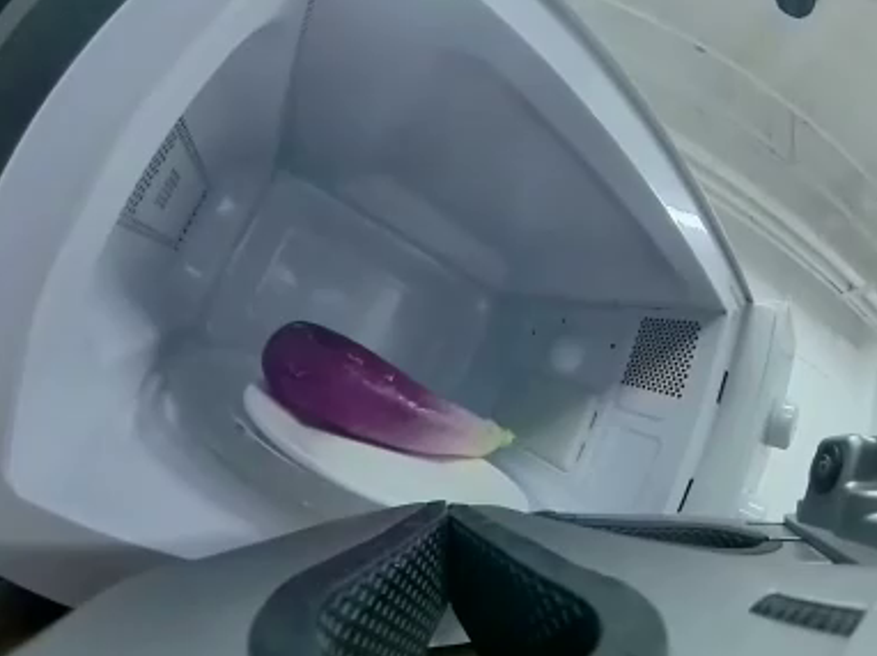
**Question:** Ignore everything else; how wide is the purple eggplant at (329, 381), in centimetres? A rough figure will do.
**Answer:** 4 cm

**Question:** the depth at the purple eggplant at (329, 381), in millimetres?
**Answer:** 152 mm

